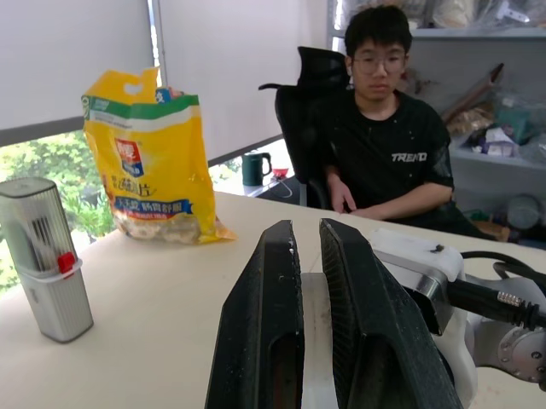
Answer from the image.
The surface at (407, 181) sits 103 cm from the camera.
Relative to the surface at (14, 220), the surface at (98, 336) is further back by 6 cm.
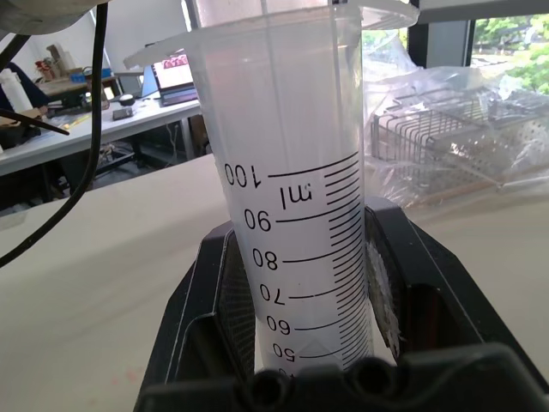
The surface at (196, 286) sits 7 cm from the camera.
